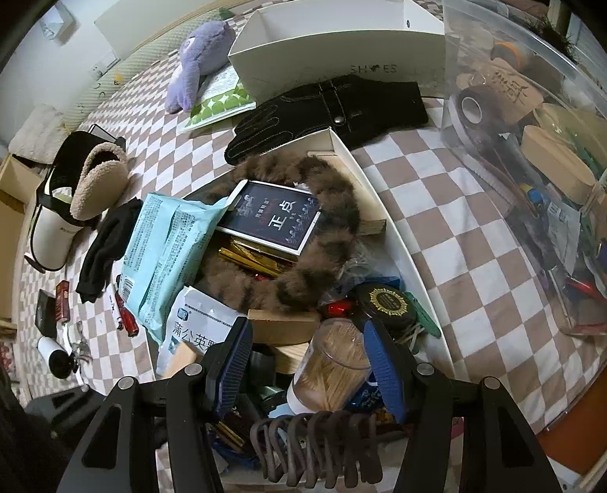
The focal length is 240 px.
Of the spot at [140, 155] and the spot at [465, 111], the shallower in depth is the spot at [465, 111].
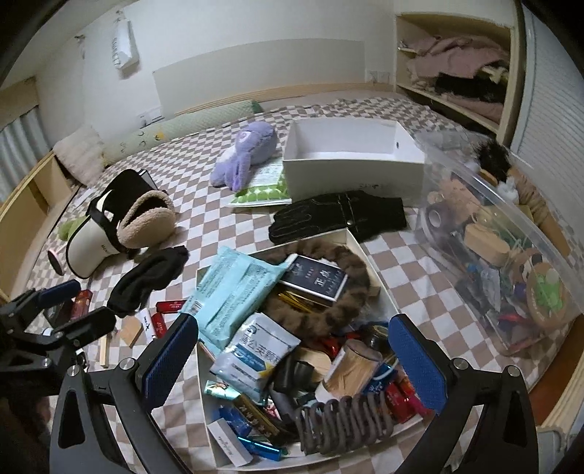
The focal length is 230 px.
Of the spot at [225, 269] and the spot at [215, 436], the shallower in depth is the spot at [215, 436].
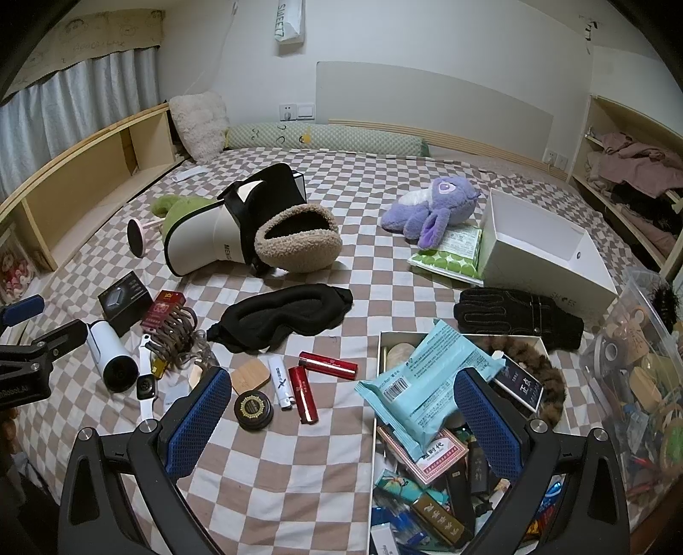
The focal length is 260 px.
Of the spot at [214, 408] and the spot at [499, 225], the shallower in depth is the spot at [214, 408].
